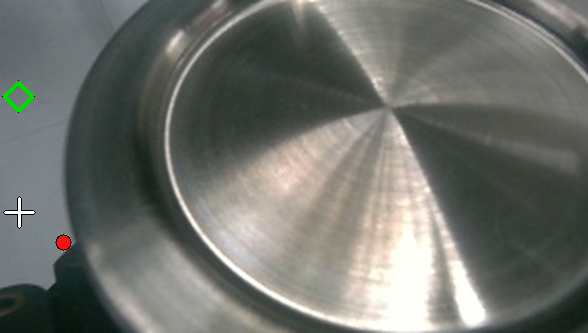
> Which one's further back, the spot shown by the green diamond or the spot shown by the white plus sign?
The spot shown by the green diamond
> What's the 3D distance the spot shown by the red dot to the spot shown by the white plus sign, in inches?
Approx. 1.1 inches
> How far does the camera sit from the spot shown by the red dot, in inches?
Approx. 7.2 inches
